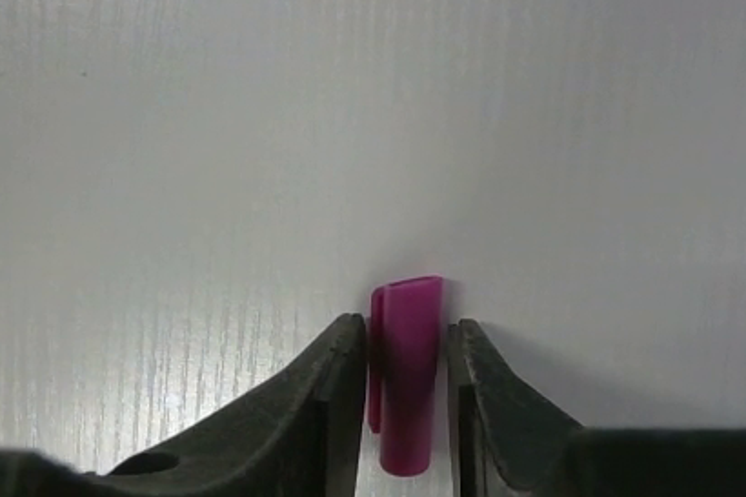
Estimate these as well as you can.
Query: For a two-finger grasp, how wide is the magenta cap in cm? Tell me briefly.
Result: About 1.4 cm.
